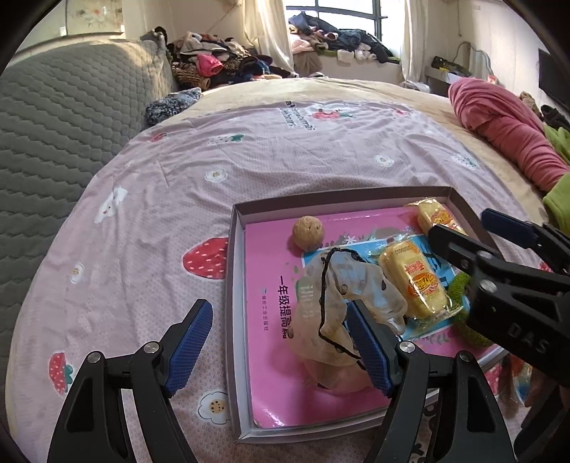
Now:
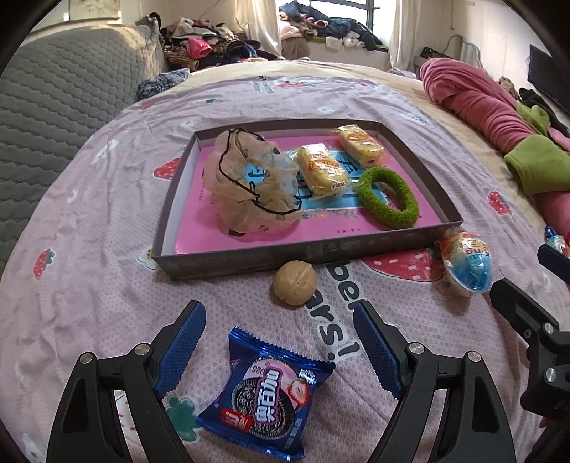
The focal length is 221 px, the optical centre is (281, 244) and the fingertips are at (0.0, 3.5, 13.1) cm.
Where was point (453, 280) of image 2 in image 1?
[517, 399]
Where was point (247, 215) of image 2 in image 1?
[342, 373]
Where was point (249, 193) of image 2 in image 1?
[353, 359]
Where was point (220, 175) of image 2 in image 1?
[319, 340]
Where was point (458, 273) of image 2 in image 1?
[521, 393]
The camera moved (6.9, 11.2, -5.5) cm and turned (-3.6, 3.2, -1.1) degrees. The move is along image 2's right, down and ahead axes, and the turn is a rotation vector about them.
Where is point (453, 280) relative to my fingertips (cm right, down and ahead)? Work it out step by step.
Match in image 1: (517, 399)
Lens distortion: too large to triangulate
Depth ≈ 14.1 cm
Right of the camera ≈ 14.3 cm
Down from the camera ≈ 3.1 cm
Offset = (right, down, depth) - fingertips = (14.3, 3.1, 14.1) - (0.0, 3.5, 13.1) = (14.3, -0.4, 1.0) cm
Between the fingers? no
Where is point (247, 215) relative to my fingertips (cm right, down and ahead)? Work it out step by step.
Match in image 1: (342, 373)
Lens distortion: too large to triangulate
Depth ≈ 19.4 cm
Right of the camera = (x - centre x) · depth / focal length = (247 - 281) · 19.4 / 221 = -3.0 cm
Down from the camera = (y - centre y) · depth / focal length = (215 - 244) · 19.4 / 221 = -2.5 cm
Offset = (right, down, depth) - fingertips = (-3.0, -2.5, 19.4) - (0.0, 3.5, 13.1) = (-3.0, -6.0, 6.3) cm
Between the fingers? no
